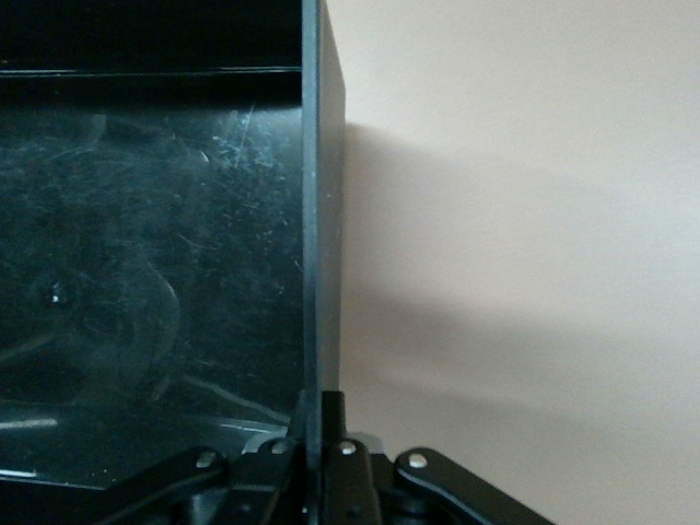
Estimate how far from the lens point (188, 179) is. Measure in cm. 20.6 cm
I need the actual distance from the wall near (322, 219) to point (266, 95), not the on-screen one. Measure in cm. 11.6 cm
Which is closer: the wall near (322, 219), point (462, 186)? the wall near (322, 219)
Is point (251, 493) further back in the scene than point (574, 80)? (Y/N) N
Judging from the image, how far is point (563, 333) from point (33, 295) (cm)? 30.0 cm
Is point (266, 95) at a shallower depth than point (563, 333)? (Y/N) Y
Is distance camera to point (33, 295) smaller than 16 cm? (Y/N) N
